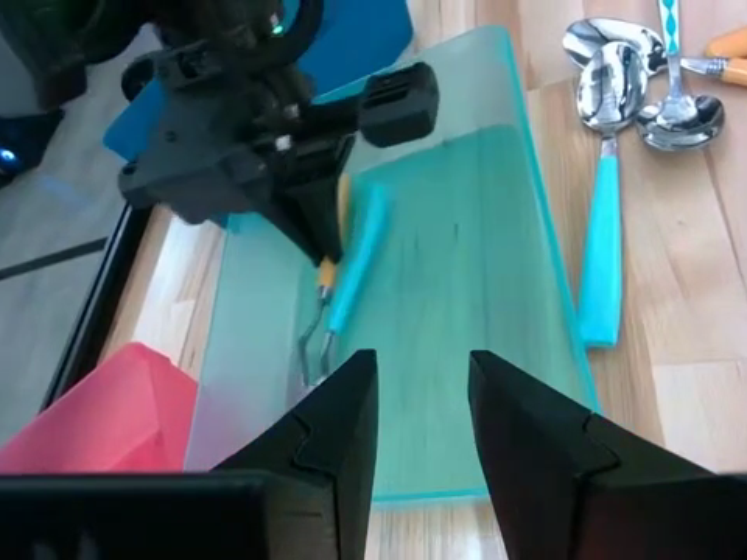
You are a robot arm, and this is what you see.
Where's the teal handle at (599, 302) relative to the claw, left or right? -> right
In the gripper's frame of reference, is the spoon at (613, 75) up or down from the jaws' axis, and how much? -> up 7.1 cm
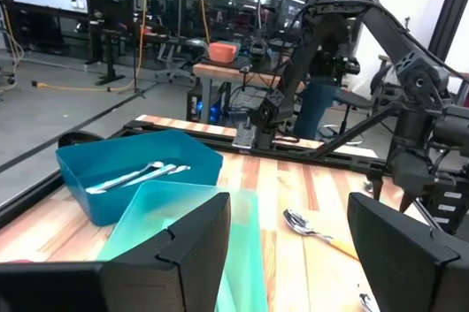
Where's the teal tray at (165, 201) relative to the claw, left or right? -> left
